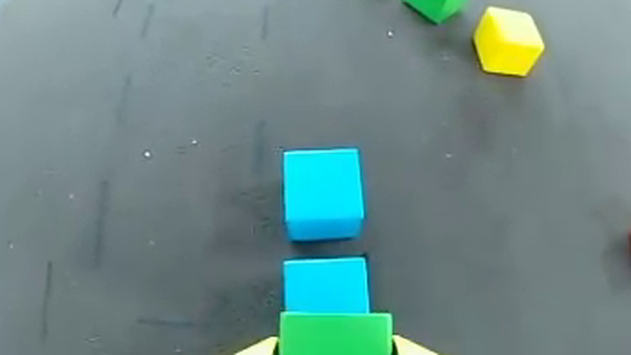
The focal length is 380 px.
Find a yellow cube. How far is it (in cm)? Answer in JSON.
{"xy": [507, 37], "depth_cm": 18.7}
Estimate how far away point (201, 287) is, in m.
0.162
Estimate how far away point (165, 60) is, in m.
0.207
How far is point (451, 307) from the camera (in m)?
0.164
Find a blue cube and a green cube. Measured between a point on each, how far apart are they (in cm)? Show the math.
Blue cube: at (322, 180), depth ≈ 15.1 cm
Green cube: at (335, 354), depth ≈ 9.6 cm
Gap across the image ≈ 4.9 cm
Depth gap = 15.1 − 9.6 = 5.5 cm
Straight-line distance = √(gap across the image² + depth gap²) = √(4.9² + 5.5²) = 7.4 cm
